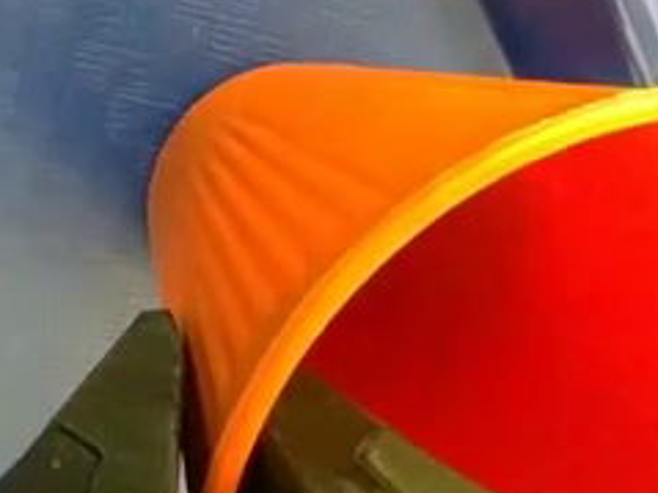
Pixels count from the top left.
deeper of the point at column 216, row 125 and the point at column 257, row 477 = The point at column 216, row 125.
the point at column 243, row 61 z-depth = 6.8 in.
dist the point at column 373, row 331 to the point at column 83, row 475 = 3.8 in.
the point at column 108, row 246 camera range = 6.7 in.
camera-to-point at column 83, row 475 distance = 2.6 in.
the point at column 430, row 340 distance from lens = 6.0 in.
the point at column 373, row 331 depth estimate = 6.2 in.
